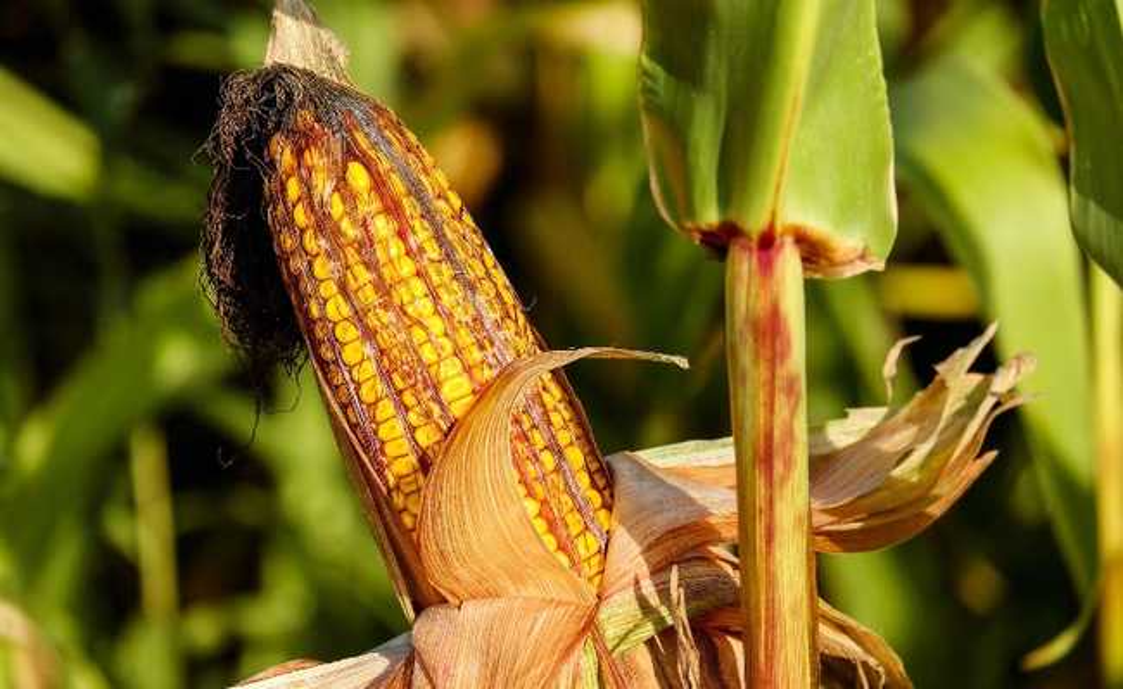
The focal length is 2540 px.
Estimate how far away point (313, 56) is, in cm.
75.3
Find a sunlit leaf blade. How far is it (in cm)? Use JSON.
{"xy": [1013, 259], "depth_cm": 104.3}
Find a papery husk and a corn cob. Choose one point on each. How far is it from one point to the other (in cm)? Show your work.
Papery husk: at (883, 453), depth ≈ 75.7 cm
Corn cob: at (417, 322), depth ≈ 72.6 cm
Difference across the image ≈ 14.3 cm
Depth difference = 75.7 - 72.6 = 3.1 cm
Straight-line distance = sqrt(difference across the image^2 + depth difference^2) = sqrt(14.3^2 + 3.1^2) = 14.6 cm
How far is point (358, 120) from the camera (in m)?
0.733
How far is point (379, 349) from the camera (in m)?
0.723
